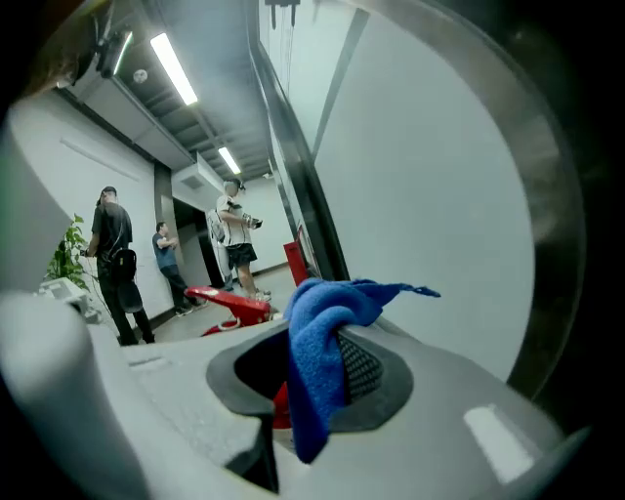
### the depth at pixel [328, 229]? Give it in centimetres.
65.5cm

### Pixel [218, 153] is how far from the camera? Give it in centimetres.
280.4cm

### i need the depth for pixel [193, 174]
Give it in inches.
96.4in

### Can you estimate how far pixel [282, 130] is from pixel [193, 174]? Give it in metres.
3.143m

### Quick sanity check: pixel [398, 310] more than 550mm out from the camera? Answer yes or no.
no

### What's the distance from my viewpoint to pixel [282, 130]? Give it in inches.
27.7in

